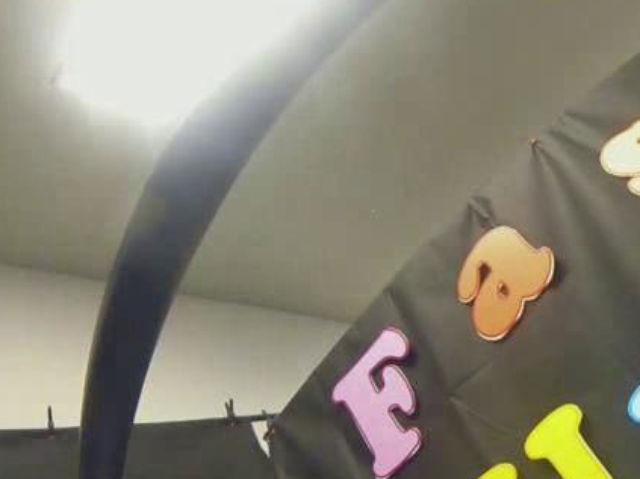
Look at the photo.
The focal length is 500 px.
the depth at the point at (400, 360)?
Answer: 37.5 in
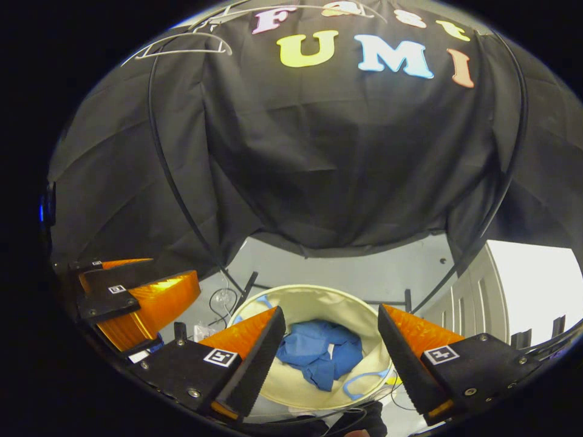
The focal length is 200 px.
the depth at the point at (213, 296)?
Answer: 43.0 in
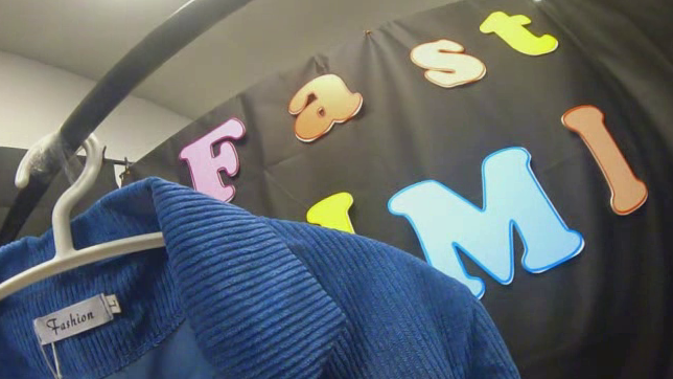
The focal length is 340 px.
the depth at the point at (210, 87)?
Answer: 82.6 in
